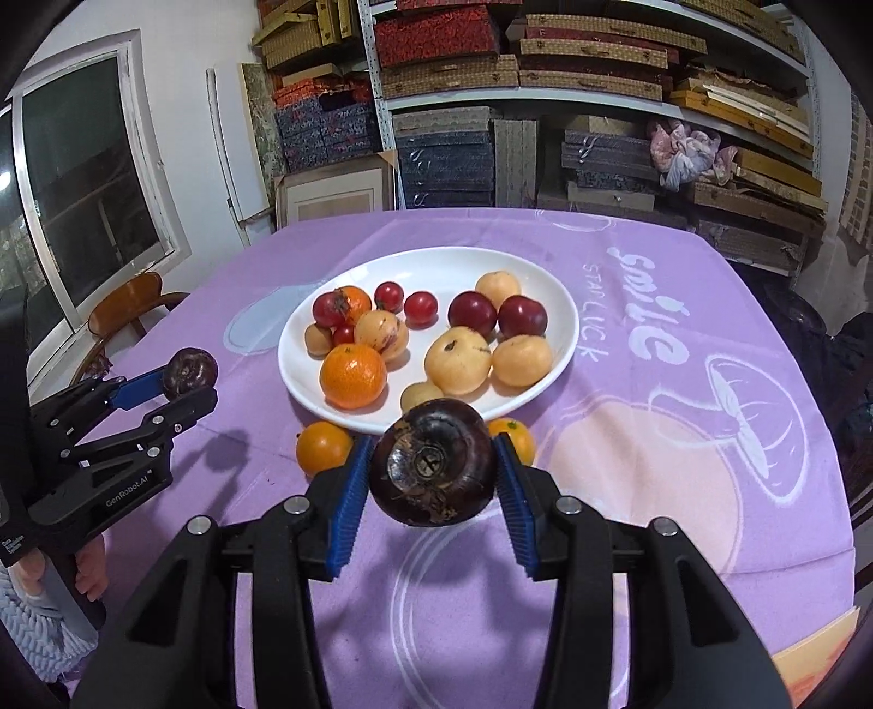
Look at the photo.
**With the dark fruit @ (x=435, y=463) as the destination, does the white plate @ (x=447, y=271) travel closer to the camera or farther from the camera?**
closer

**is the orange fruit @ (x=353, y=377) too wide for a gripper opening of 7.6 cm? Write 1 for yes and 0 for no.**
0

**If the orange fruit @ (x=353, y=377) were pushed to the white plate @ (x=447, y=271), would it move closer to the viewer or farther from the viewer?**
farther

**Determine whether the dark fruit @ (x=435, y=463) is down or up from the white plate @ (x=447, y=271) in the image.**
down

